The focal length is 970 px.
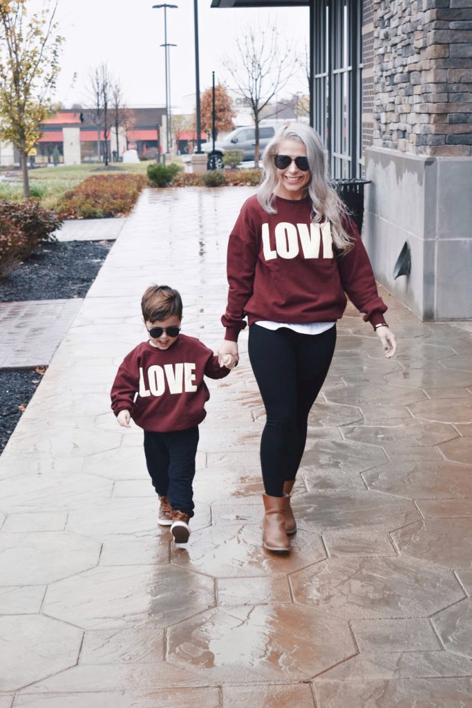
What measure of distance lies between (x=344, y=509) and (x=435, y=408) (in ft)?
6.18

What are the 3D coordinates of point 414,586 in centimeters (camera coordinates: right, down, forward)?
(73, 95, 393)

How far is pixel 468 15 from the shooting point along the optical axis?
8430 mm

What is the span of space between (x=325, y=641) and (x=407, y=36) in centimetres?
740

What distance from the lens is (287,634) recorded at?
11.7 ft

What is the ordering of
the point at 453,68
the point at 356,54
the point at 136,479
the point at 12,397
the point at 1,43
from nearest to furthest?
1. the point at 136,479
2. the point at 12,397
3. the point at 453,68
4. the point at 356,54
5. the point at 1,43

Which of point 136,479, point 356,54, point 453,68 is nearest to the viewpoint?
point 136,479

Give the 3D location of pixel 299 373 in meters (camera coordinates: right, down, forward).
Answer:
(0.28, 0.09, 4.22)

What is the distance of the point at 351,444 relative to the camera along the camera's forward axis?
226 inches

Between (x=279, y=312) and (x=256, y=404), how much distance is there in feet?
8.68

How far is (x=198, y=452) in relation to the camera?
5.70 metres

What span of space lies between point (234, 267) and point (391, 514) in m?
1.46

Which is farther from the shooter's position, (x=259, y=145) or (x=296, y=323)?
(x=259, y=145)

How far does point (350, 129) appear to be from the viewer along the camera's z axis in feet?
48.1

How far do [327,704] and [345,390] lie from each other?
3.92m

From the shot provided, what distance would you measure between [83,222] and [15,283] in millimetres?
8247

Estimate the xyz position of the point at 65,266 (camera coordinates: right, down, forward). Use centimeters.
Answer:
(-242, -124, 1375)

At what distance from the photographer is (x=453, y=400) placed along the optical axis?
6594mm

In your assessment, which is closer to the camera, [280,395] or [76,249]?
[280,395]

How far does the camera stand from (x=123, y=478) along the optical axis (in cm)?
527

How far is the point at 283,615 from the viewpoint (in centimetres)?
371

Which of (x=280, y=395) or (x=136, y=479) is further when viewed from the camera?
(x=136, y=479)

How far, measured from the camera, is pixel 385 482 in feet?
16.8
